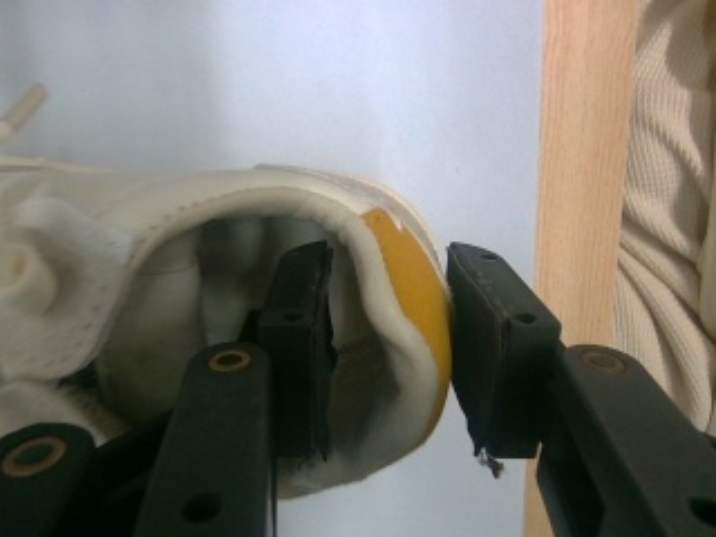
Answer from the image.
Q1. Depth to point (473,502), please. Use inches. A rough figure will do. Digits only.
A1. 6

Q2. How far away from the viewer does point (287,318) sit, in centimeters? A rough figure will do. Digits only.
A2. 8

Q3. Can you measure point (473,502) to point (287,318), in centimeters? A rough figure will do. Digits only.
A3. 12

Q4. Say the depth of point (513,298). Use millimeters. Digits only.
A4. 81

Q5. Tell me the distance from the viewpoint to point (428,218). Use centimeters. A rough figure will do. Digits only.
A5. 14

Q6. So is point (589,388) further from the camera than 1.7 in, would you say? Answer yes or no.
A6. Yes

